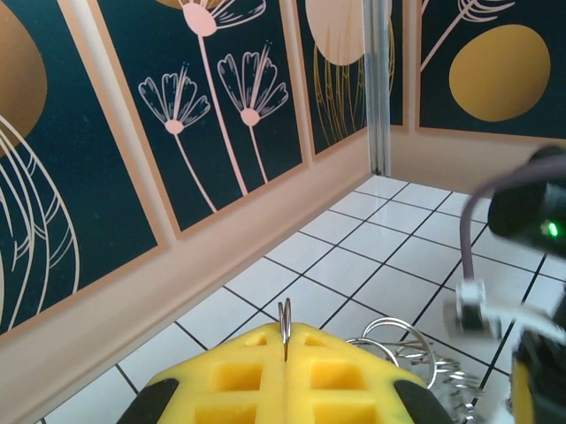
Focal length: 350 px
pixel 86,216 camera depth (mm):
469
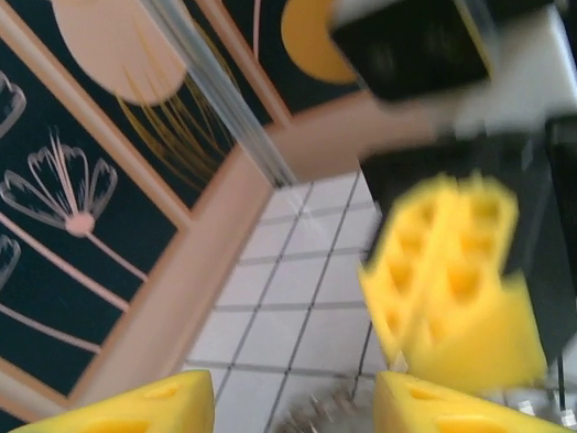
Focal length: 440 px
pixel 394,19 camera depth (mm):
126
